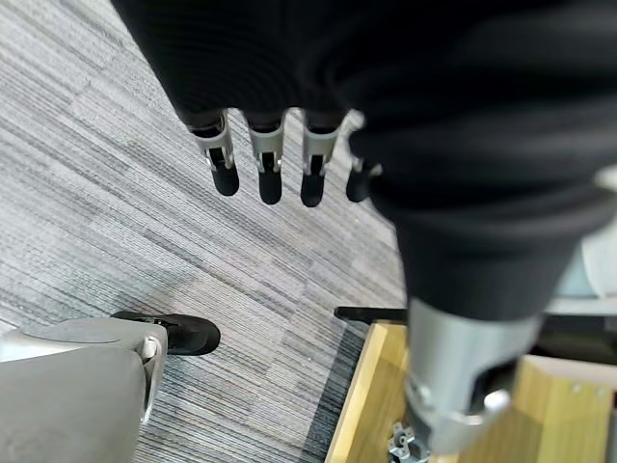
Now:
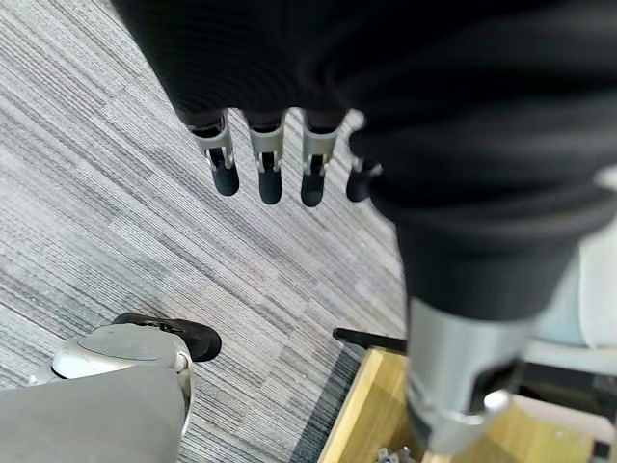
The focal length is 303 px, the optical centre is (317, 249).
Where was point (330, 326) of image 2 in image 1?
[330, 306]
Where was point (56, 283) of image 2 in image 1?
[42, 288]
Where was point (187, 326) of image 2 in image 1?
[183, 320]
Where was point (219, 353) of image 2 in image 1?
[219, 344]
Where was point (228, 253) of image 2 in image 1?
[217, 241]
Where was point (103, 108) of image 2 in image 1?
[70, 106]
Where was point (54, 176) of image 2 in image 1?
[27, 180]
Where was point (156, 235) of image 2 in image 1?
[140, 231]
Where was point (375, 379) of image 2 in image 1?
[381, 354]
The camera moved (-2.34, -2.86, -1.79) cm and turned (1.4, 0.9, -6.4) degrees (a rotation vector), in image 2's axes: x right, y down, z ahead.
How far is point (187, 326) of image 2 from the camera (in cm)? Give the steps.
In image 1: (183, 320)
Lens distortion: small
With the camera's turn undone = (183, 320) rotated by (-1.4, -0.9, 6.4) degrees = (169, 313)
Disparity in x = 169 − 187 = -18 px
Pixels from centre = 169 − 317 = -148 px
Depth = (focal length × move right − pixels from centre × move ahead) ÷ disparity = (303 × (-2.34) − (-148) × (-1.79)) ÷ (-18) = (-709.02 − 264.92) ÷ (-18) = -973.94 ÷ (-18) = 54.1 cm
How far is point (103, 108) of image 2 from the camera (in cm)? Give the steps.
In image 1: (70, 106)
Lens distortion: small
With the camera's turn undone = (70, 106) rotated by (-1.4, -0.9, 6.4) degrees = (82, 86)
Disparity in y = 86 − 108 = -22 px
Pixels from centre = 86 − 249 = -163 px
Depth = (focal length × move down − pixels from centre × move ahead) ÷ disparity = (303 × (-2.86) − (-163) × (-1.79)) ÷ (-22) = (-866.58 − 291.77) ÷ (-22) = -1158.35 ÷ (-22) = 52.7 cm
